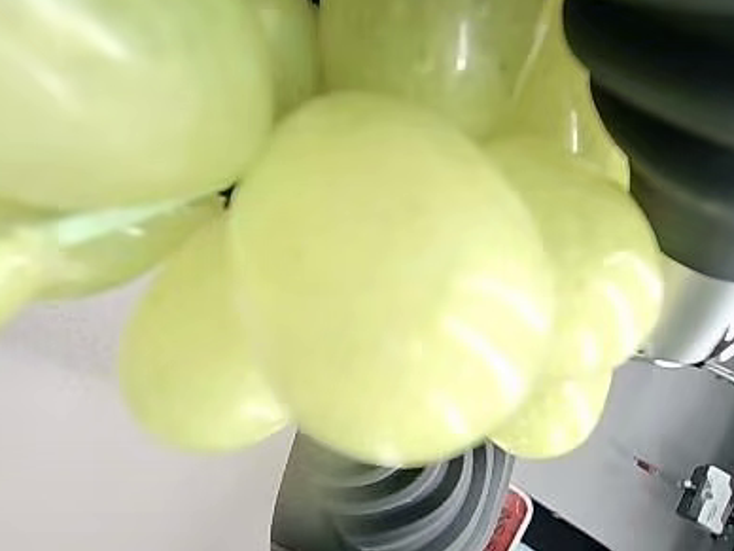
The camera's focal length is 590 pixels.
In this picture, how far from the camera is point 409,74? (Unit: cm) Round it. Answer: 7 cm
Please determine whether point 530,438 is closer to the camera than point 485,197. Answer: no
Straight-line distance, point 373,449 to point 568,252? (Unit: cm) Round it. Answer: 3 cm
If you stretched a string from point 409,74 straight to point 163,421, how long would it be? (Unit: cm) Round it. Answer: 5 cm
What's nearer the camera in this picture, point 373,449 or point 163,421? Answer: point 373,449
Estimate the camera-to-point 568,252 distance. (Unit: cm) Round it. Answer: 7 cm
